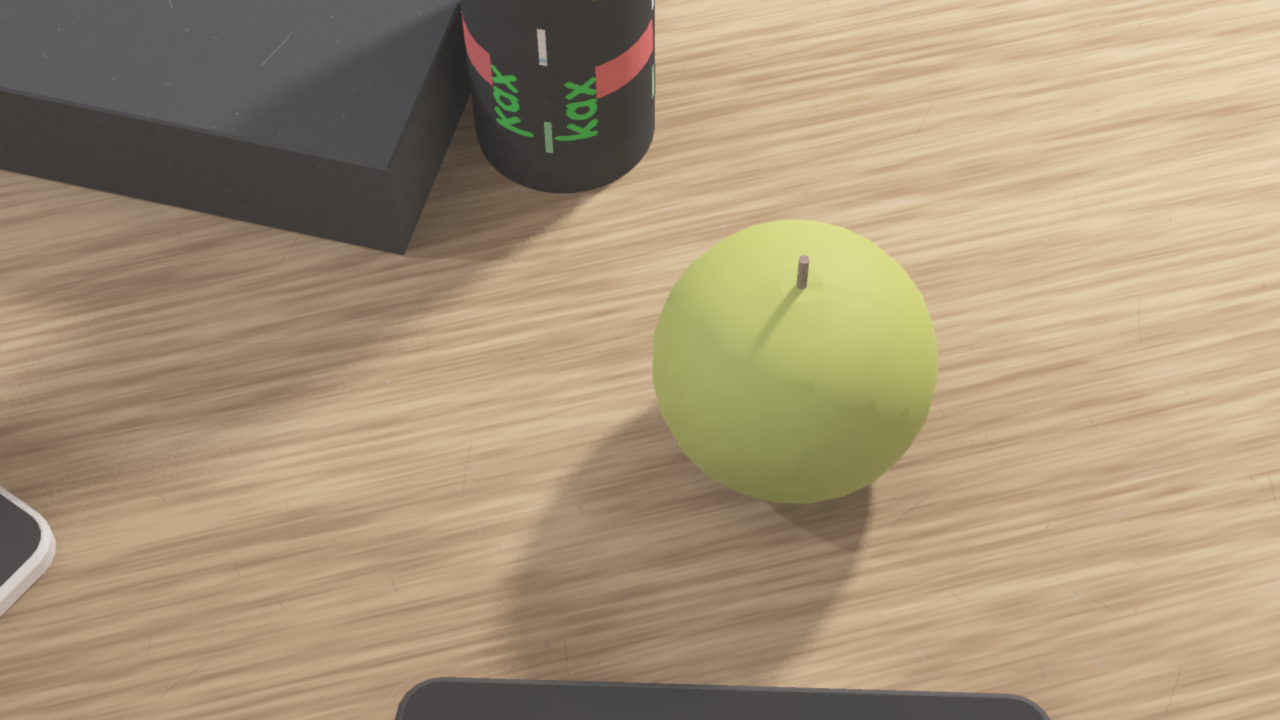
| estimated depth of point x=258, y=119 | 0.55 m |
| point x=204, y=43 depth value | 0.56 m |
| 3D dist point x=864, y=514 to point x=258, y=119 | 0.19 m |
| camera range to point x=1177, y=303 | 0.56 m |
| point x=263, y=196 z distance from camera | 0.56 m |
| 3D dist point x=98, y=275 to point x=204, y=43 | 0.07 m |
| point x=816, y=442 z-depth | 0.48 m |
